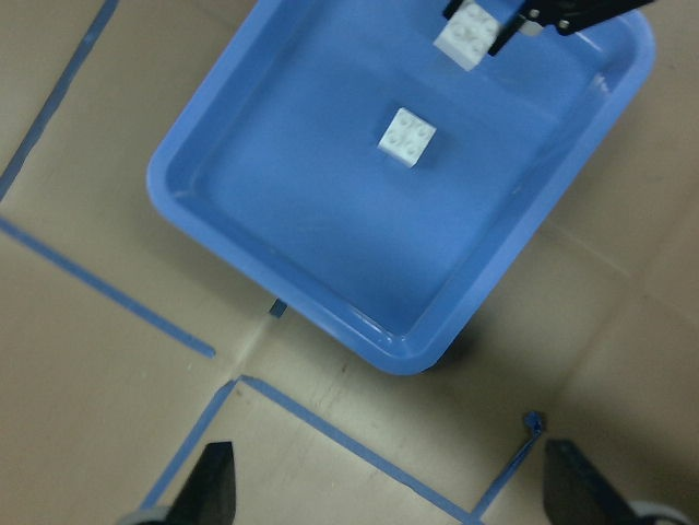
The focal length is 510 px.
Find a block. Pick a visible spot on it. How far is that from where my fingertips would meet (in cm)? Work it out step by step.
Where the fingertips would meet: at (391, 446), depth ≈ 16.0 cm
Block: at (409, 133), depth ≈ 38.8 cm
Forward = object depth − fingertip depth = 38.8 − 16.0 = 22.8 cm
Right of the fingertips ≈ 3.1 cm
Down from the fingertips ≈ -15.7 cm
Total distance = √(forward² + right² + down²) = √(22.8² + 3.1² + (-15.7)²) = 27.9 cm
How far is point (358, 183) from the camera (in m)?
0.411
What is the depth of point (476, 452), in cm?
43.2
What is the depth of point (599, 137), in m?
0.384
